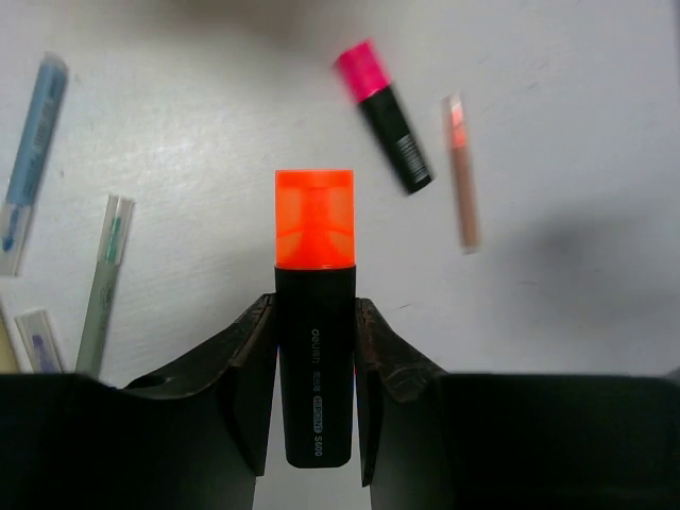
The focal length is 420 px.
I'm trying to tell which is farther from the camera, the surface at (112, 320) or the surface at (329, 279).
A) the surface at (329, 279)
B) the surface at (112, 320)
B
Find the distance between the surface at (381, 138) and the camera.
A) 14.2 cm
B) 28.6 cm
B
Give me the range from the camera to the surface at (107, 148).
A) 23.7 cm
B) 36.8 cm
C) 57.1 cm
A
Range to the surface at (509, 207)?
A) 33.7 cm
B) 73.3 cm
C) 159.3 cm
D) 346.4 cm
A
